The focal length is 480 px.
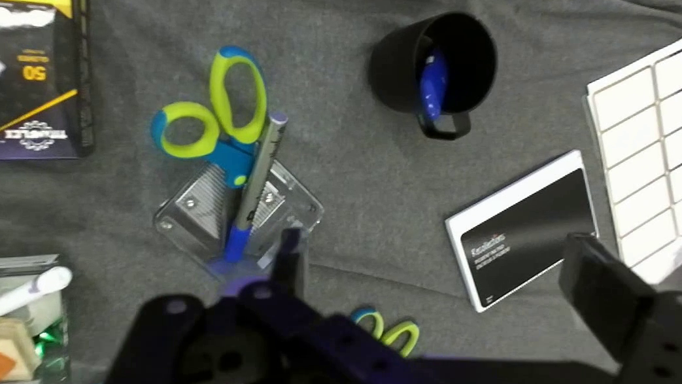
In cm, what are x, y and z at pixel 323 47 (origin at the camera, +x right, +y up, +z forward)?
(-1.7, 14.0, 46.7)

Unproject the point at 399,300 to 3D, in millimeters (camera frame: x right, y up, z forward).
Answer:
(67, -124, 545)

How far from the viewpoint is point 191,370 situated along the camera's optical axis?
10.5 centimetres

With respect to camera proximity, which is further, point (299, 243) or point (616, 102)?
point (616, 102)

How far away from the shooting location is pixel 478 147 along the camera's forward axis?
547 millimetres

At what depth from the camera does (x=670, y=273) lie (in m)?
0.697

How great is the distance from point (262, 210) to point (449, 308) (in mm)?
261

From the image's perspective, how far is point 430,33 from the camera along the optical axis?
0.454m

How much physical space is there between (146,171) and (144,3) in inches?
5.62

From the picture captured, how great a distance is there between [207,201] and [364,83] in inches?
7.63

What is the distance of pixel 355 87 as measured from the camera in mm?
484

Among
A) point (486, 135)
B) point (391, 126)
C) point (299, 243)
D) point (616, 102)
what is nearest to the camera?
point (299, 243)

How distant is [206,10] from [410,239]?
309 millimetres

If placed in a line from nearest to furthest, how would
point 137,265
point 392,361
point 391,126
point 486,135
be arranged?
point 392,361 → point 137,265 → point 391,126 → point 486,135

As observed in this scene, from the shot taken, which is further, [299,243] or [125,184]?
[125,184]

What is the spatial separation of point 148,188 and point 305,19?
21.4cm

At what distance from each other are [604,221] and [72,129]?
620mm

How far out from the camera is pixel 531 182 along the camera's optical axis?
571 millimetres

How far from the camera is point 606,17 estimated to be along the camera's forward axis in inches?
22.49

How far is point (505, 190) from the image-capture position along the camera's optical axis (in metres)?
0.561

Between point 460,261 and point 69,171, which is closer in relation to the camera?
point 69,171

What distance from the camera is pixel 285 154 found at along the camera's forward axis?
472 mm

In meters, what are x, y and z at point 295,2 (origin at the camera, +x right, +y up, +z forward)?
(-0.042, 0.177, 0.452)
